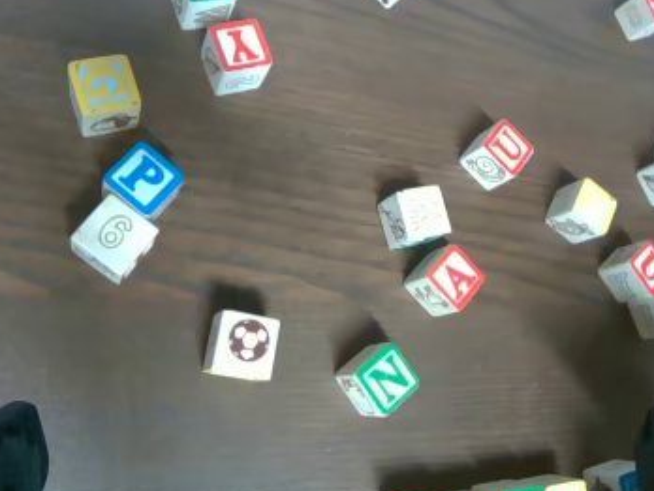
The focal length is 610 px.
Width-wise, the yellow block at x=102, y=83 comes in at 3.0 cm.
